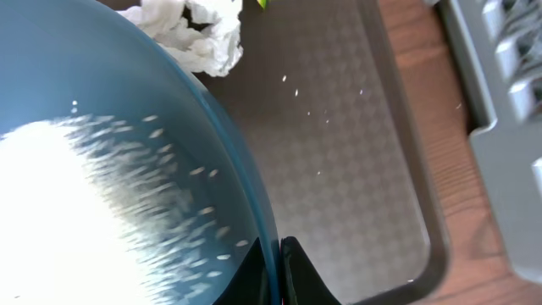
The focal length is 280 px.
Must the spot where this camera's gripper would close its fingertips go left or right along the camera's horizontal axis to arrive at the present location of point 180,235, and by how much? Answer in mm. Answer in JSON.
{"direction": "left", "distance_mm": 39}

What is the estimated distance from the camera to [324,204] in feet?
0.90

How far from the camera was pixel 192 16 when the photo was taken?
0.26m

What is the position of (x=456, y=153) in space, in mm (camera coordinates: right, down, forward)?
(202, 0, 301)

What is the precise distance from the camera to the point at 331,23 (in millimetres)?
294

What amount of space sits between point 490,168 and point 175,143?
1.061 ft

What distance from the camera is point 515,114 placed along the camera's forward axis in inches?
9.97

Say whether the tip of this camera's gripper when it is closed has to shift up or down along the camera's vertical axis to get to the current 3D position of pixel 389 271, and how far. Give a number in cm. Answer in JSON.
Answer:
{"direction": "down", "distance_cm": 8.6}

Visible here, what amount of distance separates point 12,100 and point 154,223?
8.3 centimetres

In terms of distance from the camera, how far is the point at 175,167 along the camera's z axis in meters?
0.12

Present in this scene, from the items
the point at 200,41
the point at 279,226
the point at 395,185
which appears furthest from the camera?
the point at 395,185

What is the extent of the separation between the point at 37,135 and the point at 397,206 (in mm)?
291

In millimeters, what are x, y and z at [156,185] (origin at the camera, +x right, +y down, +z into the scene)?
(-50, 14, 118)

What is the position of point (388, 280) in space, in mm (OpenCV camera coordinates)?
(116, 128, 276)

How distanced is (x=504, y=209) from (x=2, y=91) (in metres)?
0.41

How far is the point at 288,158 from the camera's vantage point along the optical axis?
0.27m

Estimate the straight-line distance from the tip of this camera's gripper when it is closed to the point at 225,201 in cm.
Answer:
3.0

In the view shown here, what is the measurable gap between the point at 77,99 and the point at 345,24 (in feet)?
0.88

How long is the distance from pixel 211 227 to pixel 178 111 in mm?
50

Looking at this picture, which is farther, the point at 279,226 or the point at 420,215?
the point at 420,215

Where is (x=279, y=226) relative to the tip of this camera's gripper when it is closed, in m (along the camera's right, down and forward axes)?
(0.007, 0.037, 0.170)

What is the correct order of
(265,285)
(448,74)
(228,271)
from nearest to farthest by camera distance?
(265,285)
(228,271)
(448,74)

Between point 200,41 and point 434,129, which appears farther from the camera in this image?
point 434,129

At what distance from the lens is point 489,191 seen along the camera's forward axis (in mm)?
296

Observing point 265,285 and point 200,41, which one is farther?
point 200,41

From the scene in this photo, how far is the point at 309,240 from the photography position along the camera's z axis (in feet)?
0.88

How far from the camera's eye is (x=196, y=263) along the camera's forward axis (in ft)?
0.39
